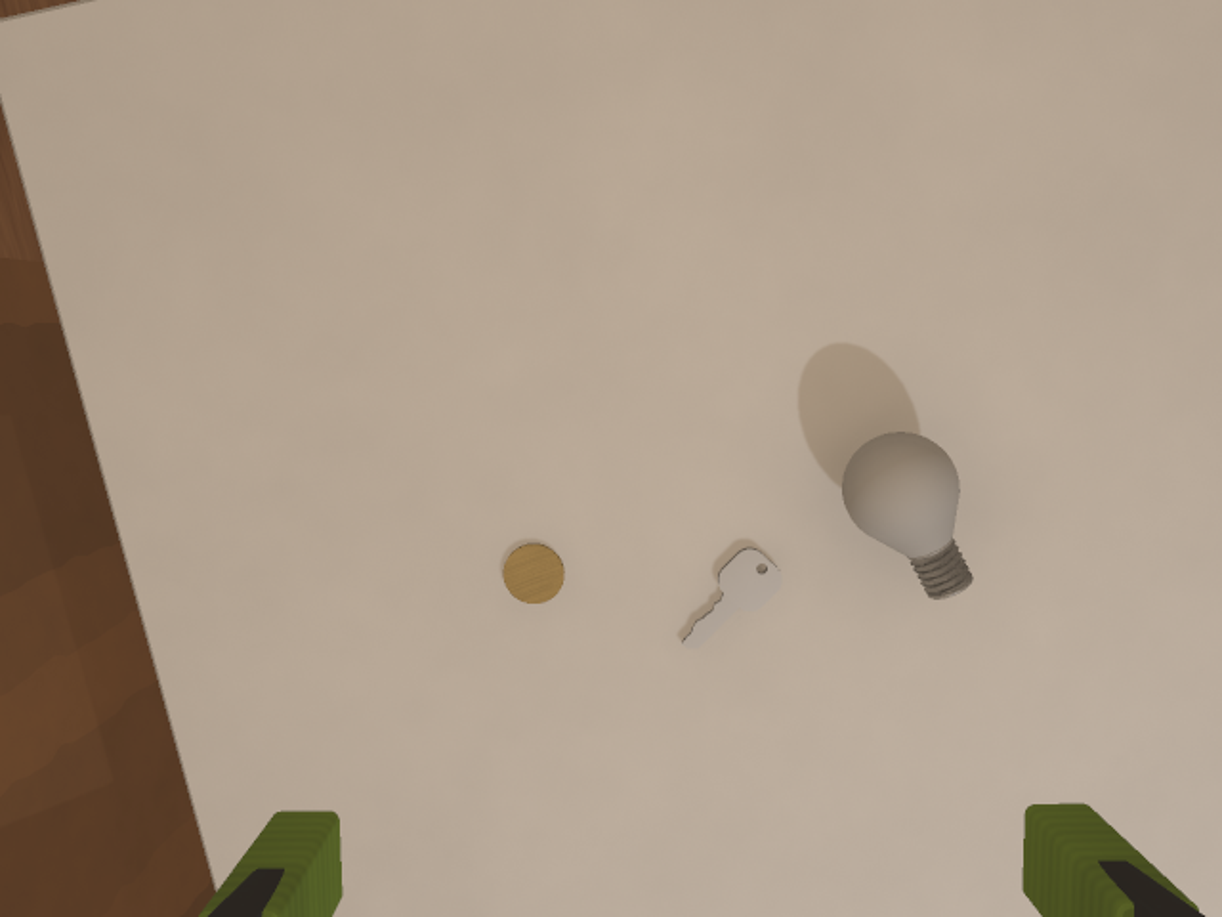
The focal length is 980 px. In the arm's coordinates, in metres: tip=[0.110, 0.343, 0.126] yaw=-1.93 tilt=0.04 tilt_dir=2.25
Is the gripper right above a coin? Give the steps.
Coin: at (533, 574)
Spot straight below the gripper: (653, 547)
Error right in the image ≈ -0.044 m
Error up in the image ≈ -0.009 m
Image right, in the arm's axes = (cos(yaw), sin(yaw)) = (cos(-1.93), sin(-1.93)) = (-0.352, -0.936)
Image up, in the arm's axes = (-sin(yaw), cos(yaw)) = (0.936, -0.352)
Move = error right × image right + error up × image up = -0.044 × (-0.352, -0.936) + (-0.009) × (0.936, -0.352) = (0.007, 0.044) m
Target = tip + move = (0.110, 0.343) + (0.007, 0.044) = (0.117, 0.387) m
Length of the move = √(0.007² + 0.044²) = 0.045 m
Lined up (within 0.02 m)? 0.045 ≥ 0.02, so no
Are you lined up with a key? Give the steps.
Key: at (737, 593)
Spot straight below the gripper: (653, 547)
Error right in the image ≈ 0.031 m
Error up in the image ≈ -0.016 m
Image right, in the arm's axes = (cos(yaw), sin(yaw)) = (cos(-1.93), sin(-1.93)) = (-0.352, -0.936)
Image up, in the arm's axes = (-sin(yaw), cos(yaw)) = (0.936, -0.352)
Move = error right × image right + error up × image up = 0.031 × (-0.352, -0.936) + (-0.016) × (0.936, -0.352) = (-0.026, -0.023) m
Target = tip + move = (0.110, 0.343) + (-0.026, -0.023) = (0.084, 0.320) m
Length of the move = √((-0.026)² + (-0.023)²) = 0.035 m
Lined up (within 0.02 m)? 0.035 ≥ 0.02, so no
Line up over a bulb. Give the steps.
Bulb: at (909, 507)
Spot straight below the gripper: (653, 547)
Error right in the image ≈ 0.081 m
Error up in the image ≈ 0.022 m
Image right, in the arm's axes = (cos(yaw), sin(yaw)) = (cos(-1.93), sin(-1.93)) = (-0.352, -0.936)
Image up, in the arm's axes = (-sin(yaw), cos(yaw)) = (0.936, -0.352)
Move = error right × image right + error up × image up = 0.081 × (-0.352, -0.936) + 0.022 × (0.936, -0.352) = (-0.008, -0.084) m
Target = tip + move = (0.110, 0.343) + (-0.008, -0.084) = (0.102, 0.259) m
Length of the move = √((-0.008)² + (-0.084)²) = 0.084 m
Lined up before the move (within 0.02 m)? 0.084 ≥ 0.02, so no
